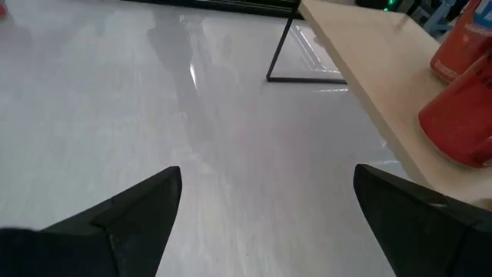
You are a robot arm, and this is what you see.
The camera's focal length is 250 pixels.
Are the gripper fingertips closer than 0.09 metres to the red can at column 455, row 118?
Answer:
No.
